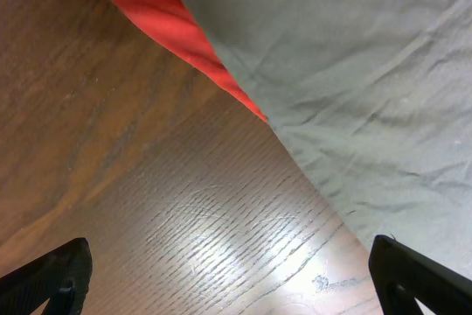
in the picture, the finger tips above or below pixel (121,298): above
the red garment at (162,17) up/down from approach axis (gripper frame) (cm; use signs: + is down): -7.7
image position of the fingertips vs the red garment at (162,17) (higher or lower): lower
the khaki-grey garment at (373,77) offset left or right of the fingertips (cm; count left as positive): -9.9
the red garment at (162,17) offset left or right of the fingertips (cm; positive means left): +4.3
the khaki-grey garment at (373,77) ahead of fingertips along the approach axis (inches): 5.0
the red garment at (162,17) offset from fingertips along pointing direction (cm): 13.1
